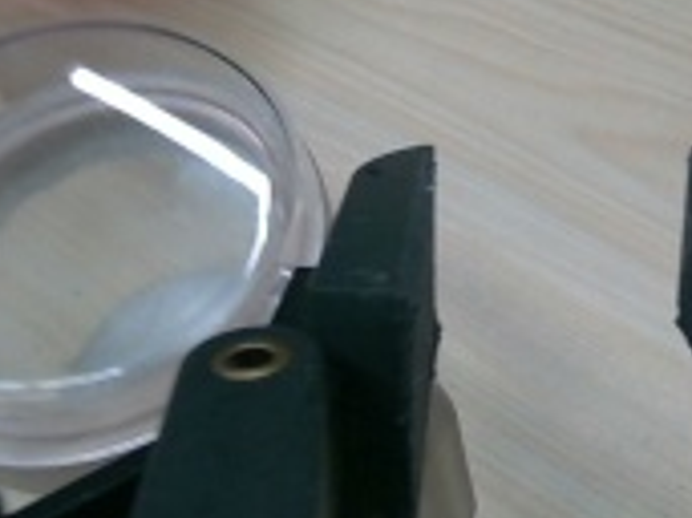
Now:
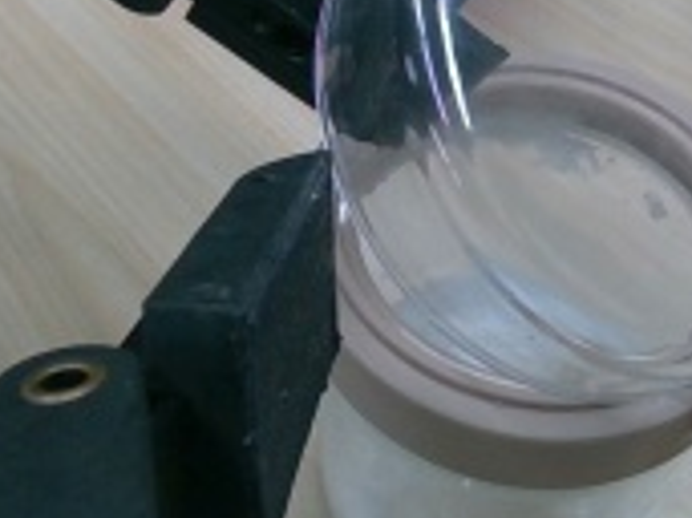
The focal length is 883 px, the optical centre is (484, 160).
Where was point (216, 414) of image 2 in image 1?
on the gripper
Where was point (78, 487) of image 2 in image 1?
on the gripper
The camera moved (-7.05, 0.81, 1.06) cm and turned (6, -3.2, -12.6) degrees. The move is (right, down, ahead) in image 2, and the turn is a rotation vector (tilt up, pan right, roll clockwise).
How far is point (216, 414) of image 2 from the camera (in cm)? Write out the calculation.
In image 1: it moves with the camera, so can't triangulate
Estimated depth ≈ 6.8 cm
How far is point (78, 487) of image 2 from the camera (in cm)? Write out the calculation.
In image 1: it moves with the camera, so can't triangulate
Estimated depth ≈ 5.5 cm
